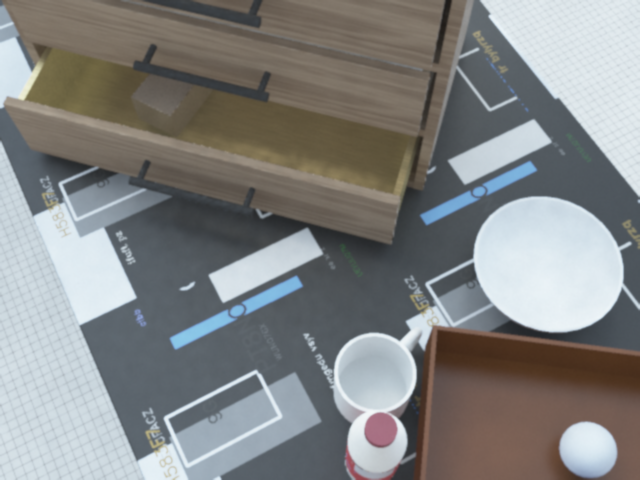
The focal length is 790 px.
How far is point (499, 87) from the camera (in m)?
1.068
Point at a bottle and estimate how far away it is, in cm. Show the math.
Location: (375, 446)
Edge pixels: (347, 445), (406, 445)
Apparent span = 406 - 347 = 59 px
True span: about 5.6 cm
Distance from the camera = focal length * true span / apparent span = 790 * 5.6 / 59 = 75.0 cm
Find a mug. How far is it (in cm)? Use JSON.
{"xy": [375, 374], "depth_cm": 89.2}
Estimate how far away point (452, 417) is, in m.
0.871
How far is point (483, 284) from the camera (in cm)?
89.2
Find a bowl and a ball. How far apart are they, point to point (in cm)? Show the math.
Bowl: pixel (548, 264), depth: about 95.0 cm
Ball: pixel (588, 450), depth: about 80.2 cm
Offset across the image: about 18.5 cm
Depth offset = 95.0 - 80.2 = 14.8 cm
Distance = sqrt(offset across the image^2 + depth offset^2) = sqrt(18.5^2 + 14.8^2) = 23.7 cm
